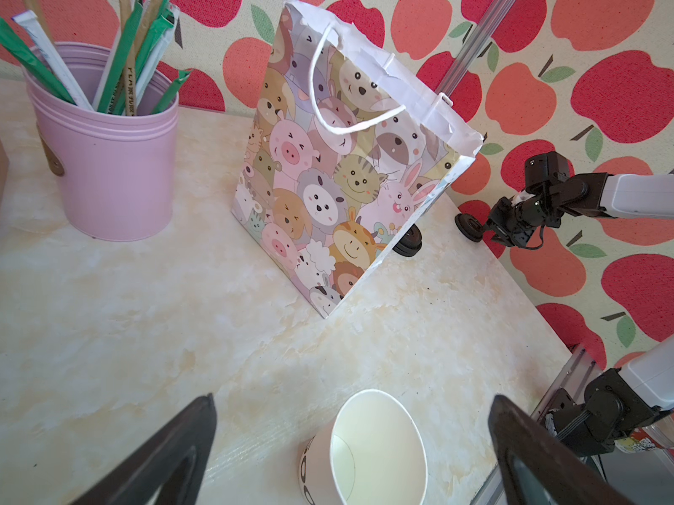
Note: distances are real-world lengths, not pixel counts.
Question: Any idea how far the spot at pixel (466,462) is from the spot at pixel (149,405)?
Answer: 38.2 cm

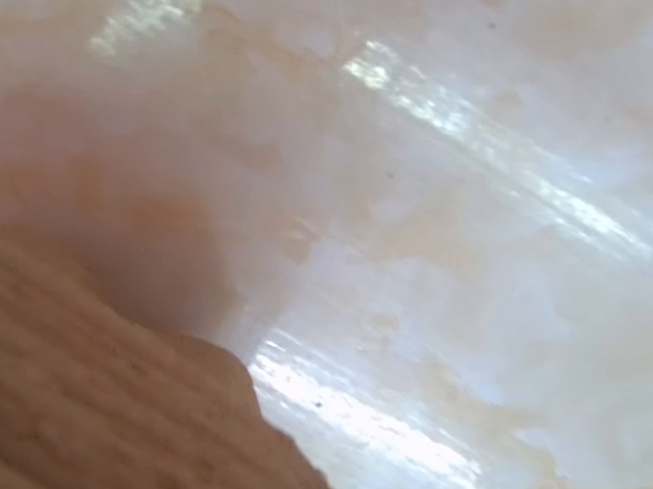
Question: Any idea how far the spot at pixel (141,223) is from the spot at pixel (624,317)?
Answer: 11.3 cm

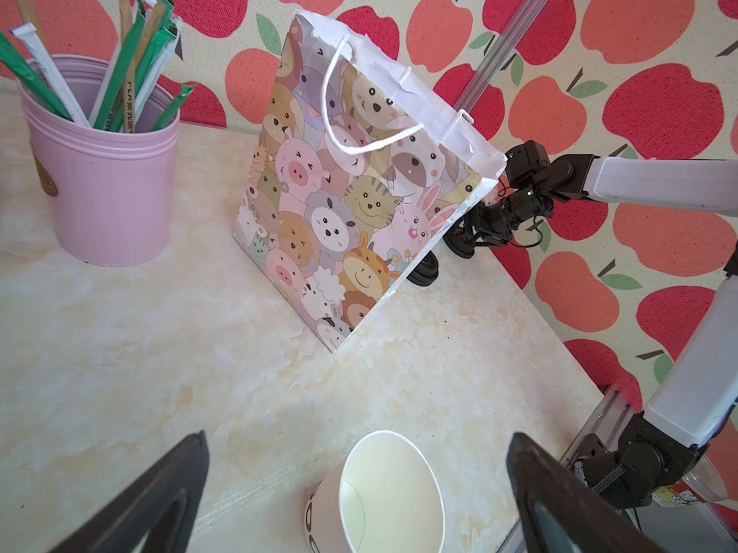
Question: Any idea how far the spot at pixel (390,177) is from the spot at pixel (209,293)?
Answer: 25.1 cm

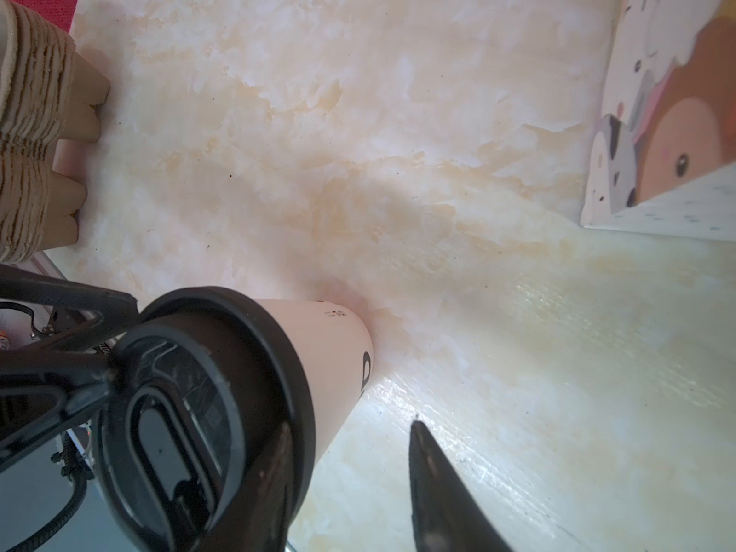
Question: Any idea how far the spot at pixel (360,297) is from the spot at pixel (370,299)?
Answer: 0.7 cm

